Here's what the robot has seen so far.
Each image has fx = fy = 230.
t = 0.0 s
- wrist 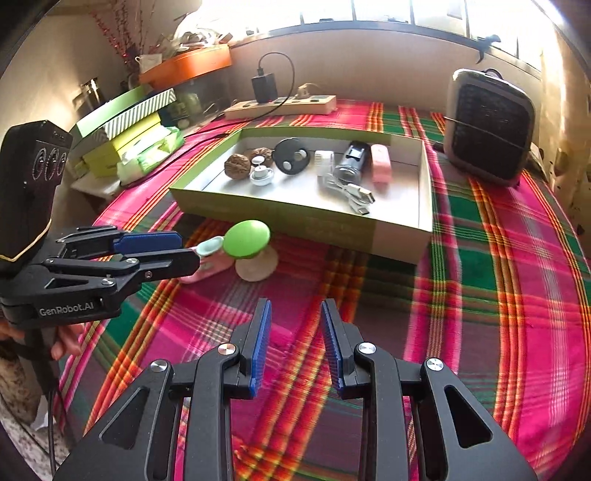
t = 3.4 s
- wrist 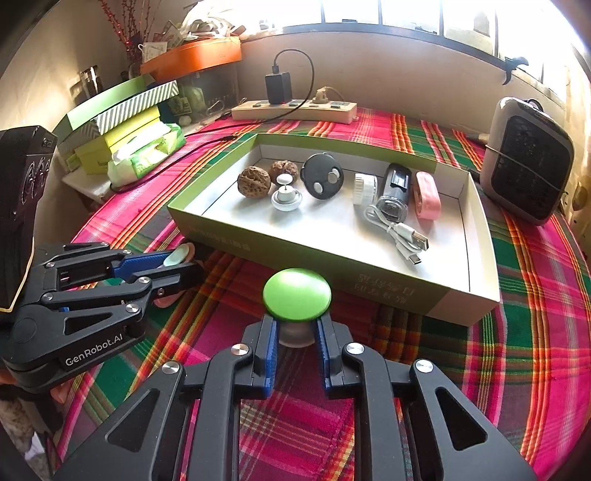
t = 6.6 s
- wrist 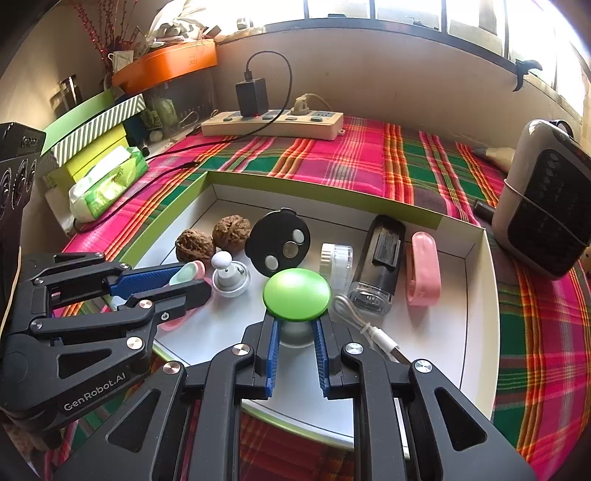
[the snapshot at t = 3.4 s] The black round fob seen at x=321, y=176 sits 0.190 metres from the camera.
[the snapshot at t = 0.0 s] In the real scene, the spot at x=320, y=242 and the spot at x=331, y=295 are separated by 0.046 metres, point to point.
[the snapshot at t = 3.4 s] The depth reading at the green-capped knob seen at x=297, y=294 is 0.106 metres.
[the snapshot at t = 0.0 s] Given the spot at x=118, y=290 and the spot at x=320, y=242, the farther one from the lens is the spot at x=320, y=242.
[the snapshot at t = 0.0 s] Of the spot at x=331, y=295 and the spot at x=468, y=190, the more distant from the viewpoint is the spot at x=468, y=190.
